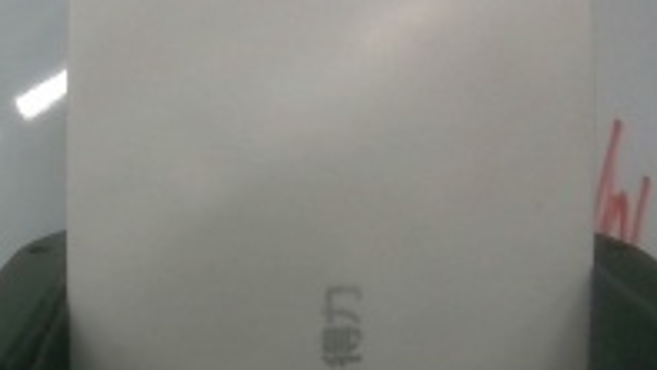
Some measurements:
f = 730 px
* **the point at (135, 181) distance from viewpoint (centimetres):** 8.1
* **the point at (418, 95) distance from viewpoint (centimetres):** 8.6
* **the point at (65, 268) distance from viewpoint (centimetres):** 8.7
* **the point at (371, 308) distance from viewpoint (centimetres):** 8.5
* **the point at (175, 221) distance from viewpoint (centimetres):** 8.2
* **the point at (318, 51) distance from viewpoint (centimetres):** 8.5
